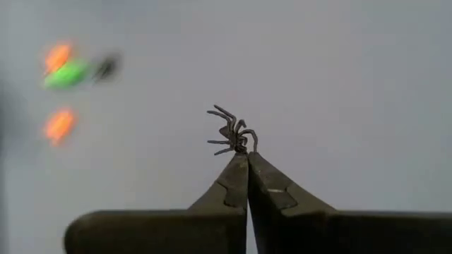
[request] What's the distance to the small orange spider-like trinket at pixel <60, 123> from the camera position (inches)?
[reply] roughly 9.5 inches
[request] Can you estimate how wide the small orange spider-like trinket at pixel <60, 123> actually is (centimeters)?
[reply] roughly 3.7 centimeters
